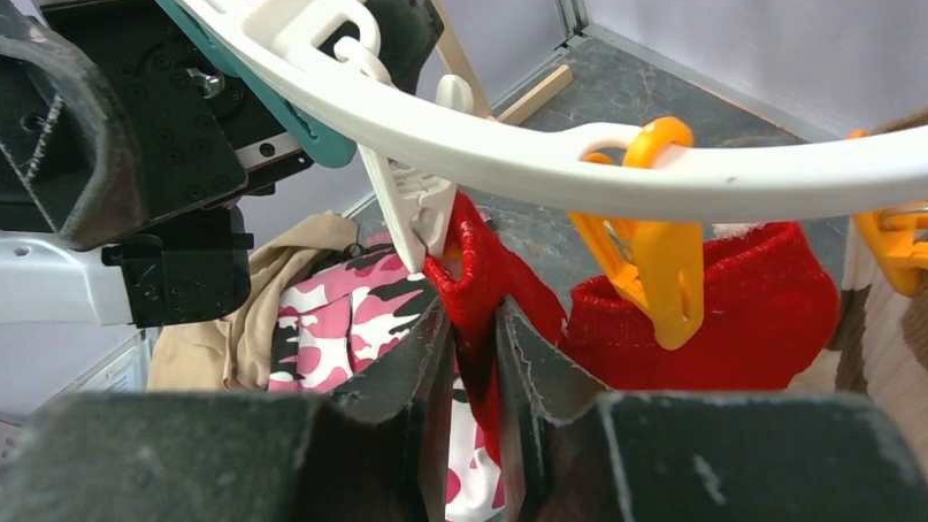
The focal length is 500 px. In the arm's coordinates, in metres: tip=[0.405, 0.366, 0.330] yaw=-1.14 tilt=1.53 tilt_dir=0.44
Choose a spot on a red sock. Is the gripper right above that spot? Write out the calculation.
Red sock: at (497, 274)
Where the gripper would land: (474, 303)
Error right in the image ≈ 0.013 m
Error up in the image ≈ -0.001 m
Image right, in the arm's axes = (cos(yaw), sin(yaw)) = (cos(-1.14), sin(-1.14)) = (0.418, -0.909)
Image up, in the arm's axes = (-sin(yaw), cos(yaw)) = (0.909, 0.418)
Move = error right × image right + error up × image up = 0.013 × (0.418, -0.909) + (-0.001) × (0.909, 0.418) = (0.005, -0.012) m
Goal = tip + move = (0.405, 0.366) + (0.005, -0.012) = (0.410, 0.354) m
Distance to move = √(0.005² + (-0.012)²) = 0.013 m
Lined up (within 0.02 m)? 0.013 < 0.02, so yes
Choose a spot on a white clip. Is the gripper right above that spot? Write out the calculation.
White clip: at (415, 194)
Where the gripper would land: (474, 303)
Error right in the image ≈ -0.002 m
Error up in the image ≈ 0.012 m
Image right, in the arm's axes = (cos(yaw), sin(yaw)) = (cos(-1.14), sin(-1.14)) = (0.418, -0.909)
Image up, in the arm's axes = (-sin(yaw), cos(yaw)) = (0.909, 0.418)
Move = error right × image right + error up × image up = -0.002 × (0.418, -0.909) + 0.012 × (0.909, 0.418) = (0.010, 0.007) m
Goal = tip + move = (0.405, 0.366) + (0.010, 0.007) = (0.415, 0.373) m
Distance to move = √(0.010² + 0.007²) = 0.012 m
Lined up (within 0.02 m)? 0.012 < 0.02, so yes
